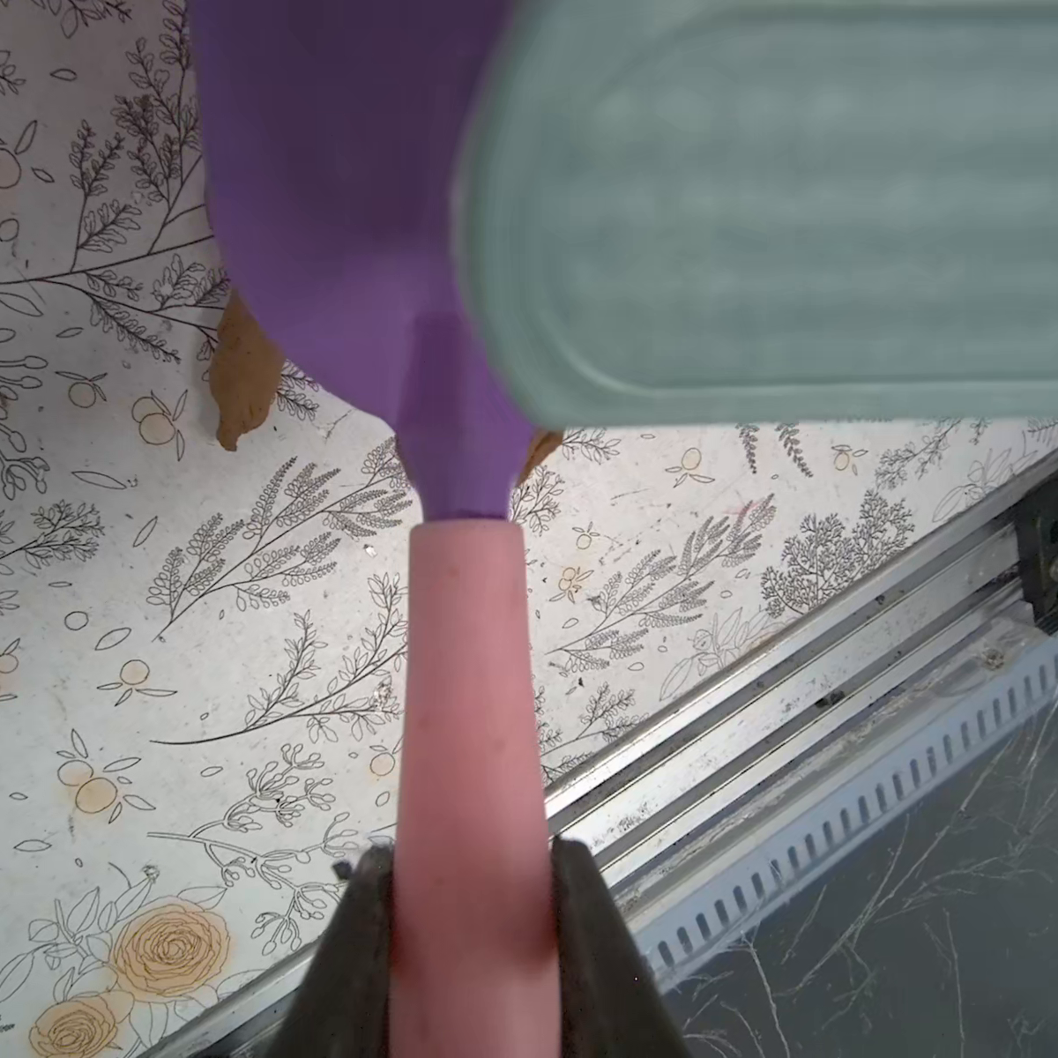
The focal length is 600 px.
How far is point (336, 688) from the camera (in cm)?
21.1
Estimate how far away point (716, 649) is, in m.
0.256
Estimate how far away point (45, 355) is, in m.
0.165
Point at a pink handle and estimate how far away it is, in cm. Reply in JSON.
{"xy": [471, 861], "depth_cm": 7.4}
